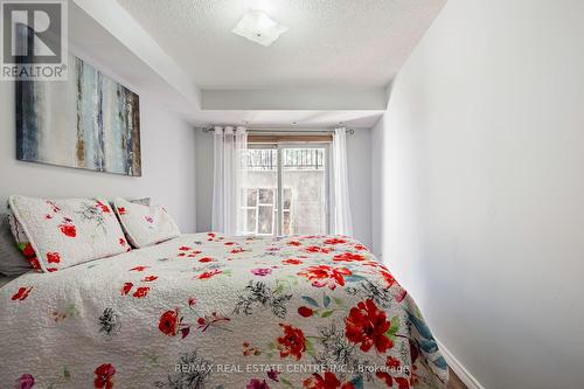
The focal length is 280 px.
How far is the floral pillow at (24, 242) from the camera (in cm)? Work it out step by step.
Edge pixels: (8, 206), (40, 270)
Physical size ≈ 33.0 cm
Apparent size = √((40 - 8)² + (270 - 206)²) = 72 px
Distance = focal length · physical size / apparent size = 280 · 33.0 / 72 = 128.3 cm
